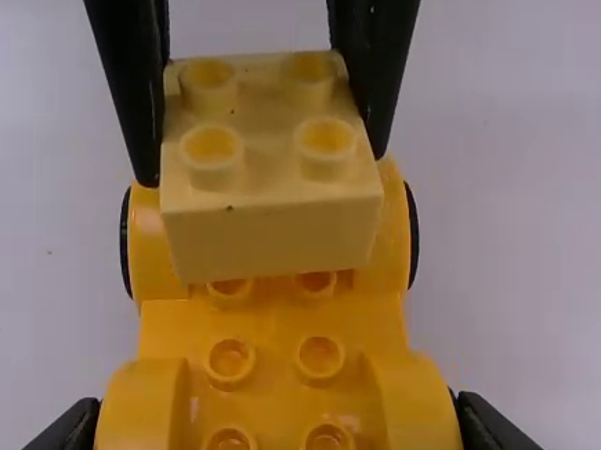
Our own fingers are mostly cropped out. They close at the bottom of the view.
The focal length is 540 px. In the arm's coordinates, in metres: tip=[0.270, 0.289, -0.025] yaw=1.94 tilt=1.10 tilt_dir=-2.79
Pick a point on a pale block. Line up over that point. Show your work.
Pale block: at (271, 177)
Spot straight below the gripper: (282, 428)
Gap right in the image ≈ -0.002 m
Gap up in the image ≈ 0.026 m
Image right, in the arm's axes = (cos(yaw), sin(yaw)) = (cos(1.94), sin(1.94)) = (-0.361, 0.933)
Image up, in the arm's axes = (-sin(yaw), cos(yaw)) = (-0.933, -0.361)
Move = gap right × image right + gap up × image up = -0.002 × (-0.361, 0.933) + 0.026 × (-0.933, -0.361) = (-0.024, -0.011) m
New position = tip + move = (0.270, 0.289) + (-0.024, -0.011) = (0.246, 0.278) m
Length of the move = √((-0.024)² + (-0.011)²) = 0.026 m
Lined up before the move (within 0.02 m)? 0.026 ≥ 0.02, so no
